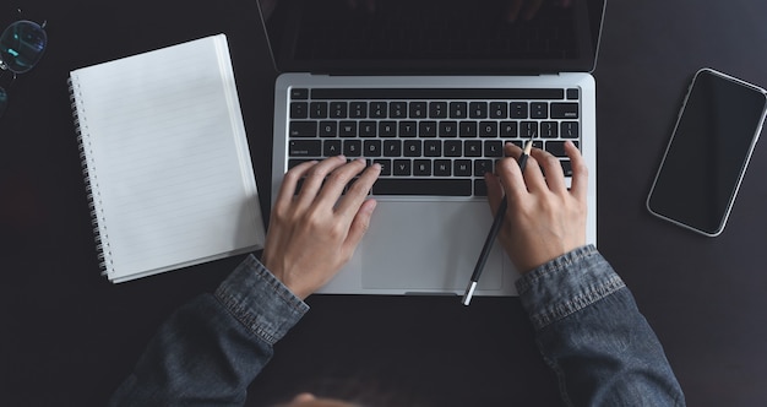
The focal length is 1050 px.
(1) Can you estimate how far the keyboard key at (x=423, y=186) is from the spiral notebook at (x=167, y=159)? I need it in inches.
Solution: About 9.8 inches
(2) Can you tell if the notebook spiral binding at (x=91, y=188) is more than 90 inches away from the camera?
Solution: Nope
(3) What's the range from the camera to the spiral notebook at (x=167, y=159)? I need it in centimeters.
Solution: About 101.8 centimeters
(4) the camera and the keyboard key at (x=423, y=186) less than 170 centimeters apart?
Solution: Yep
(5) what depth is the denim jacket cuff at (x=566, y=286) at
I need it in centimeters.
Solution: About 95.1 centimeters
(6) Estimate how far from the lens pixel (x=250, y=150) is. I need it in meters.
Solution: About 1.032 meters
